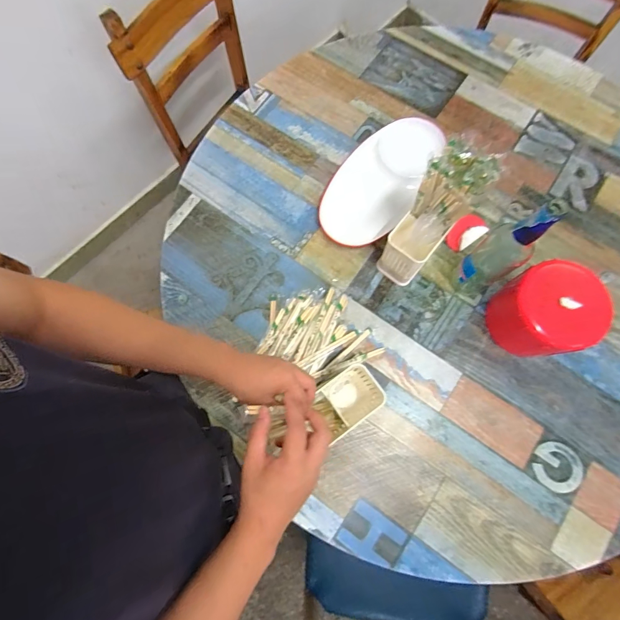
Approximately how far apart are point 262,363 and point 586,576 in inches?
39.40

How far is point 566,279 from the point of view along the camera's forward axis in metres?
0.575

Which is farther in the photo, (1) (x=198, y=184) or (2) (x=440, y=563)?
(1) (x=198, y=184)

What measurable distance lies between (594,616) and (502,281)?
2.701ft

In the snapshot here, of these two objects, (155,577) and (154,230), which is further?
(154,230)

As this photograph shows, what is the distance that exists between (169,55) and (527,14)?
1014mm

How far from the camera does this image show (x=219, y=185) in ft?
2.577

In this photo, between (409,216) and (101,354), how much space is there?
1.687 feet

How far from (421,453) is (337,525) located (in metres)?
0.190

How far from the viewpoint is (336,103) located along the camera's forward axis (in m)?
0.832

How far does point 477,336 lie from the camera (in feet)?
2.267

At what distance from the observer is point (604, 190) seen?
0.759m

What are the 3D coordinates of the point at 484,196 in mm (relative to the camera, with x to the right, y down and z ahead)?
(365, -237, 758)

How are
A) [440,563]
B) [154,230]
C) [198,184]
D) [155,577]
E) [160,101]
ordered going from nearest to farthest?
1. [155,577]
2. [440,563]
3. [198,184]
4. [160,101]
5. [154,230]

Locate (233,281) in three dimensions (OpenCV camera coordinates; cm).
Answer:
(-15.5, -5.7, 73.1)

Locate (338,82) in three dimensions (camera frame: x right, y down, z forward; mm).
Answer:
(67, -530, 844)

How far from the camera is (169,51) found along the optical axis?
1016 mm

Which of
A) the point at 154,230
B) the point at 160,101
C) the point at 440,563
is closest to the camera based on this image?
the point at 440,563

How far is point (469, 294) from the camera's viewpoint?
0.713m

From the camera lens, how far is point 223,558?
35.5 cm

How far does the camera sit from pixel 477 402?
66.4 centimetres

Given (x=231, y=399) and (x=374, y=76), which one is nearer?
(x=231, y=399)

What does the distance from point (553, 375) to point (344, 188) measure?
0.536 meters
